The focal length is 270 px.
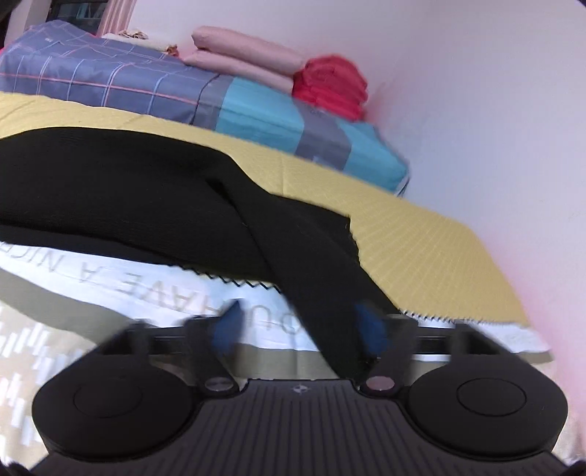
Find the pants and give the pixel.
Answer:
(128, 190)

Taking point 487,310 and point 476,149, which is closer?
point 487,310

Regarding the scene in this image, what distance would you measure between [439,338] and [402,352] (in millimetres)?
18

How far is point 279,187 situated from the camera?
293mm

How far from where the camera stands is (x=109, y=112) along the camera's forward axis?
281 millimetres

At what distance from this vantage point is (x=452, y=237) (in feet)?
1.382

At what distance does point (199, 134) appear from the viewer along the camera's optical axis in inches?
12.77

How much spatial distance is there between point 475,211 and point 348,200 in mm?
482

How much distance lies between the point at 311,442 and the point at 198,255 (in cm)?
13.5

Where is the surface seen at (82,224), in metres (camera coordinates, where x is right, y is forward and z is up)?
(-0.140, 0.137, 0.010)

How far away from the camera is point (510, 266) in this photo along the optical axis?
1.587ft

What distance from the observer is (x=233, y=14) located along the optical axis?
0.966 metres

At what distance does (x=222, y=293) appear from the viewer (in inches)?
5.77

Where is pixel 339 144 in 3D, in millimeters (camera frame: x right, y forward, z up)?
(124, 799, 292)

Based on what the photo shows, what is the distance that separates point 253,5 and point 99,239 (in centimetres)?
139.4

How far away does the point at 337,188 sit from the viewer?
1.183 feet

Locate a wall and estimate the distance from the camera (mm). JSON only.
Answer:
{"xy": [494, 109], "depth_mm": 587}

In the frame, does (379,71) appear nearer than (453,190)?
No

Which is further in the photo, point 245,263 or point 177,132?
point 177,132
